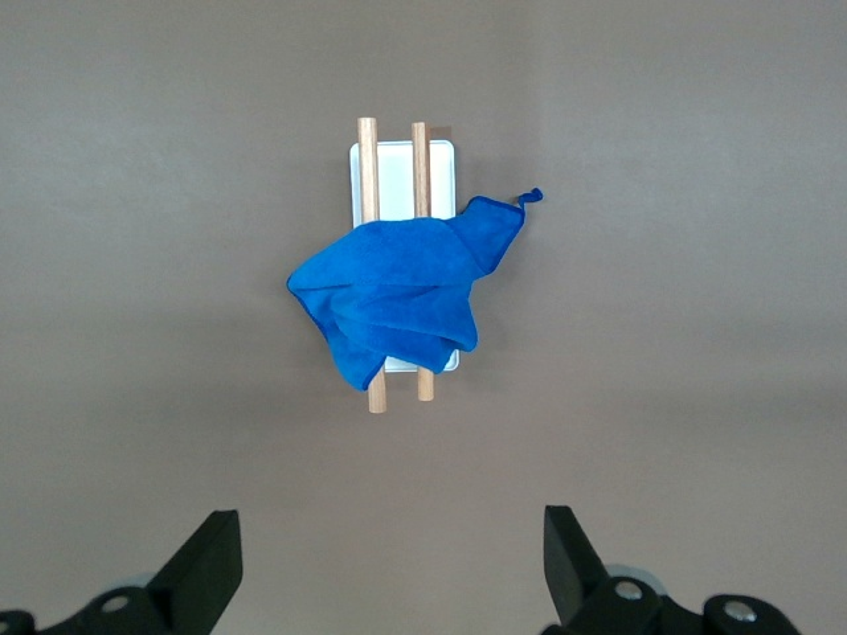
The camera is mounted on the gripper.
Can you see if the towel at <387, 291> is left of the fingertips?
1. No 2. Yes
Answer: 2
Which vertical adjustment, up or down in the camera picture, aims the jaws straight at the towel at <387, 291>?
1. down 2. up
Answer: 2
How far does the TCP still need to travel forward to reach the level of the towel at <387, 291>?
1. 25 cm 2. 60 cm 3. 39 cm 4. 93 cm
Answer: 1
